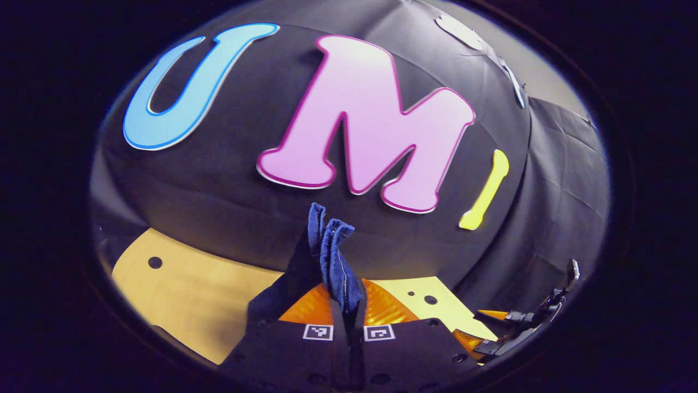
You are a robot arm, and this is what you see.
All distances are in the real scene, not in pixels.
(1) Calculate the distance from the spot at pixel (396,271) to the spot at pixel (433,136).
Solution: Measured point to point, the spot at pixel (396,271) and the spot at pixel (433,136) are 0.44 m apart.
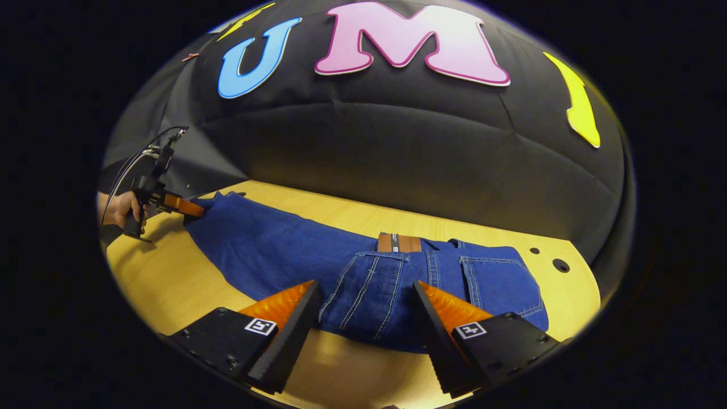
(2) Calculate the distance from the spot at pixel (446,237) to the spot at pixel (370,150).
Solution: Measured point to point, the spot at pixel (446,237) and the spot at pixel (370,150) are 0.26 m apart.
